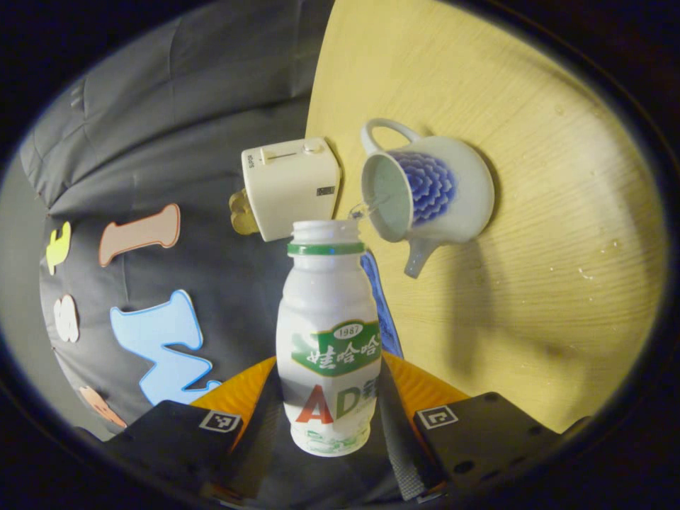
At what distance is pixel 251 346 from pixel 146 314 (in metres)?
0.31

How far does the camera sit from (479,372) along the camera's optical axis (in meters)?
0.15

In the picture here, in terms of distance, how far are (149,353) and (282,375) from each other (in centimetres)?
58.8

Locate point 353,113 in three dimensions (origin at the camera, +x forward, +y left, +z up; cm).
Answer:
(25.3, -2.1, 21.6)

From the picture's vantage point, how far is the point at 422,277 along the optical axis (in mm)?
234

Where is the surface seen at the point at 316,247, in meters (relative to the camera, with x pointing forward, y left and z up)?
(0.094, 0.010, 0.003)

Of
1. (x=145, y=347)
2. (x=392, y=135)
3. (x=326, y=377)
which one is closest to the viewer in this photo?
(x=326, y=377)

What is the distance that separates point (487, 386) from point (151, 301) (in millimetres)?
692

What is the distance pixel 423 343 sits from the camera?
254 millimetres

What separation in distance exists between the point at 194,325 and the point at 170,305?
90mm

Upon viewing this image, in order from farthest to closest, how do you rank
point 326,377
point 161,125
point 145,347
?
point 161,125 → point 145,347 → point 326,377

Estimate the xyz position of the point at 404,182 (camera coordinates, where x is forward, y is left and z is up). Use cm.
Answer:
(10.0, -3.0, 3.9)

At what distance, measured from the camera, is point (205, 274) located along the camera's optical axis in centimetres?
50.2

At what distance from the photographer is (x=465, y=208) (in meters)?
0.10

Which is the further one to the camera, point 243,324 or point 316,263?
point 243,324

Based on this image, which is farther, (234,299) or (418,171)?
(234,299)

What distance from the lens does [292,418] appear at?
97 millimetres

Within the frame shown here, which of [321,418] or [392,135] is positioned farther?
[392,135]

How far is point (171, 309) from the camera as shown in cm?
44.5

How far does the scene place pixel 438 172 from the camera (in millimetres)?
97

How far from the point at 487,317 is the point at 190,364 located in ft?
1.97

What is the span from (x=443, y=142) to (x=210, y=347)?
1.951 feet

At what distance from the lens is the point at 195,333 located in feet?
1.45
